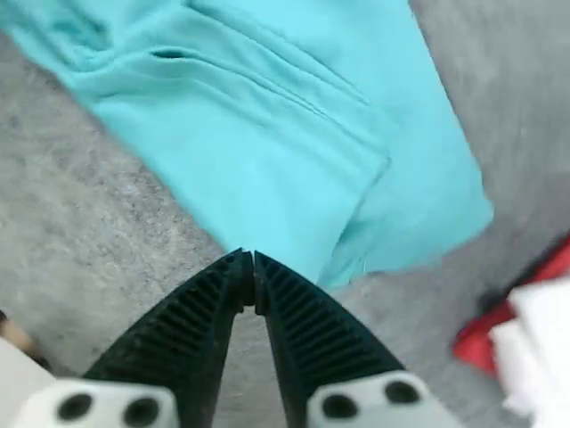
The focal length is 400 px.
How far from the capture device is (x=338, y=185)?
178mm

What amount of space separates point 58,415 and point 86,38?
146mm

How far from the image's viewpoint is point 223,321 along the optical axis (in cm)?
10.7

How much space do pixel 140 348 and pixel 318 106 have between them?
122mm

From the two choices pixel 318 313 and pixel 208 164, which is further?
pixel 208 164

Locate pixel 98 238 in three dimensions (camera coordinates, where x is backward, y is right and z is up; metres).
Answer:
(-0.199, -0.089, -0.015)

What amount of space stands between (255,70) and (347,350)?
0.121 meters

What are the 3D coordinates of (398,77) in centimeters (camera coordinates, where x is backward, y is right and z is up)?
(-17.1, 5.0, 5.5)

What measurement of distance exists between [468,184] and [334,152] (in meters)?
0.062

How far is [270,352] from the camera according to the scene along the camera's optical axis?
234mm

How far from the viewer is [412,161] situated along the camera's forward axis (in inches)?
7.06

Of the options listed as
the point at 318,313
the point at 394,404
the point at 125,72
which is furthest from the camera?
the point at 125,72

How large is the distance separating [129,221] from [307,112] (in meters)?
0.100

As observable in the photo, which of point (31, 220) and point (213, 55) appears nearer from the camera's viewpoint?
point (213, 55)

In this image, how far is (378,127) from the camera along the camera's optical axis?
0.579ft

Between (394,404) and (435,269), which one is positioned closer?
(394,404)

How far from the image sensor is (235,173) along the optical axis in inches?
7.01

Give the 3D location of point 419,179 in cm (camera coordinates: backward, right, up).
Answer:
(-18.0, 6.2, 1.3)

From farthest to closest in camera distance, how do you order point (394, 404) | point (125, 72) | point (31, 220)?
point (31, 220) → point (125, 72) → point (394, 404)

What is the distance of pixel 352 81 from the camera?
6.77 inches

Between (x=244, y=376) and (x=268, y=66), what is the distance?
0.175m

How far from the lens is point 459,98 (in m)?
0.183

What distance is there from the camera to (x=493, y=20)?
170mm
